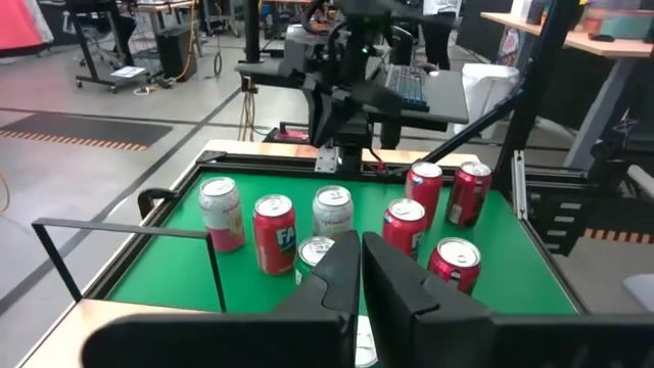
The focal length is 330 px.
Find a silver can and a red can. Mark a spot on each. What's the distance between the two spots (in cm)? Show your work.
Silver can: at (332, 200), depth ~ 51.9 cm
Red can: at (276, 241), depth ~ 49.9 cm
Gap in the image plane ~ 10.4 cm
Depth gap = 51.9 - 49.9 = 2.0 cm
Distance = sqrt(gap in the image plane**2 + depth gap**2) = sqrt(10.4**2 + 2.0**2) = 10.6 cm
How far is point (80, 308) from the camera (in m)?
0.42
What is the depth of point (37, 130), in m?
2.84
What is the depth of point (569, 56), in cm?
301.8
